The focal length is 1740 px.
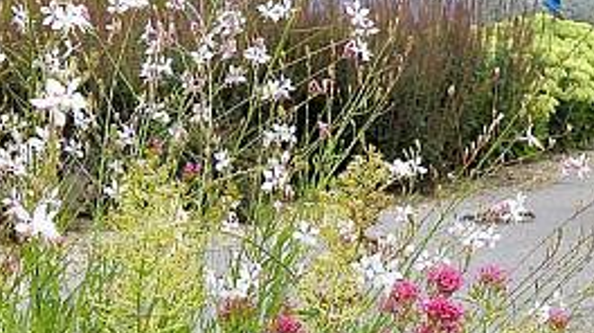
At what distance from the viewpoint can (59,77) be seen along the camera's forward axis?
2367 millimetres

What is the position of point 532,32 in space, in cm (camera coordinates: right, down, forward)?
(128, -73, 946)

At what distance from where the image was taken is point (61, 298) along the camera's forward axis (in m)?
2.80

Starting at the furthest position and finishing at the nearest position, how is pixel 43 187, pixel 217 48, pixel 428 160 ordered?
pixel 428 160 > pixel 217 48 > pixel 43 187

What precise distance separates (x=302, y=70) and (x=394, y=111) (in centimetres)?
55

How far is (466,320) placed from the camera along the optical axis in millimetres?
2767

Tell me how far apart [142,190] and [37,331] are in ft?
2.08

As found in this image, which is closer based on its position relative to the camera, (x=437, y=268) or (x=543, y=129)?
(x=437, y=268)

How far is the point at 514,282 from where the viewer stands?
5.49 m

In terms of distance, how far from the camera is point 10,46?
16.4 feet

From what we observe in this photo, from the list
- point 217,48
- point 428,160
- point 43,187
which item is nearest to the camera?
point 43,187

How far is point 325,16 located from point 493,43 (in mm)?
1231

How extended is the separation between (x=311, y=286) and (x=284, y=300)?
0.05 meters

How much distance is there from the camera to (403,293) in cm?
241

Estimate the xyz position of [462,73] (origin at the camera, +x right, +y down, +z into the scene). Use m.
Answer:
(0.83, -0.47, 8.68)

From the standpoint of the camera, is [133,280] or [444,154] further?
[444,154]

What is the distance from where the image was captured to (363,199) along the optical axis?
2908 millimetres

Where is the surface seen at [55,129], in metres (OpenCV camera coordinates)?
(-0.32, -0.05, 2.31)

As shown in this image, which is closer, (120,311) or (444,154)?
(120,311)

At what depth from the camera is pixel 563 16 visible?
1351 cm

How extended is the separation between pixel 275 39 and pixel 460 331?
5.24 metres

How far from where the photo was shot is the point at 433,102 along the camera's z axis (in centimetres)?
837

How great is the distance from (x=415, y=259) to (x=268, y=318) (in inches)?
18.6
